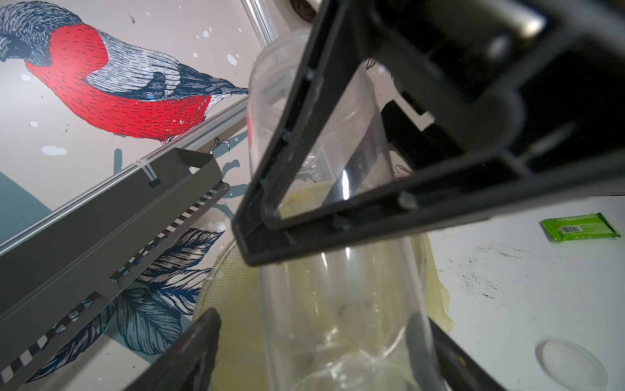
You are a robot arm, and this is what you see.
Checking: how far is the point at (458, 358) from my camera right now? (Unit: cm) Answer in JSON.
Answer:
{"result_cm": 6.6}
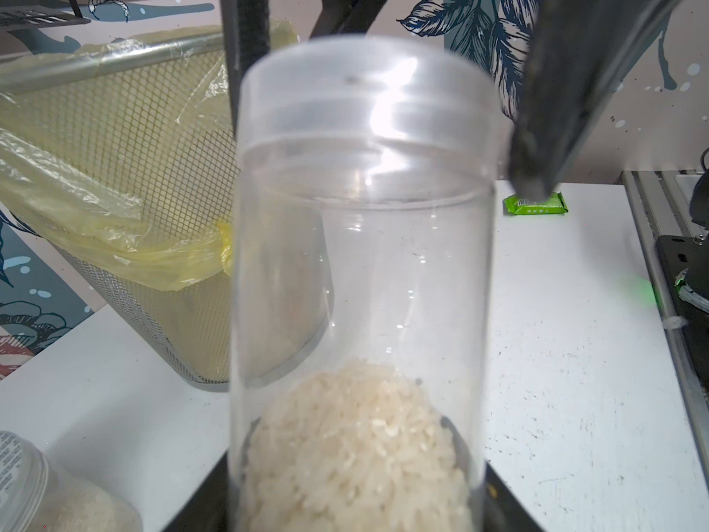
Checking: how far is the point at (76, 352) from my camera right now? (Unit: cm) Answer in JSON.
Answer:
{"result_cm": 41.1}
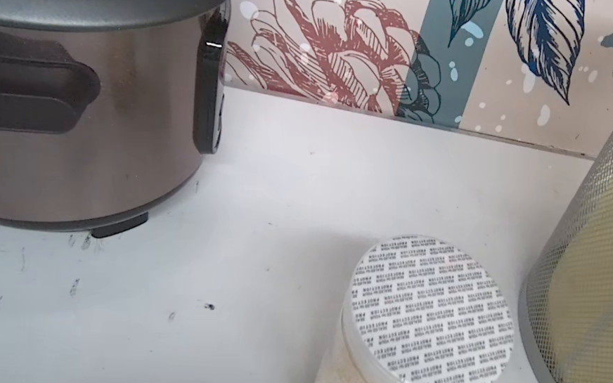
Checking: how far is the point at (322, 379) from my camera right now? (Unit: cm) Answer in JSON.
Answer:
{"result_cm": 26.4}
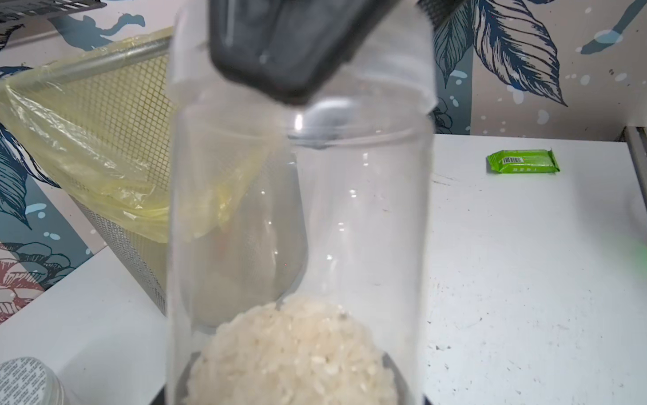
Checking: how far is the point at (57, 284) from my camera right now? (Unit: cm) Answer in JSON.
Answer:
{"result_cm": 44.5}
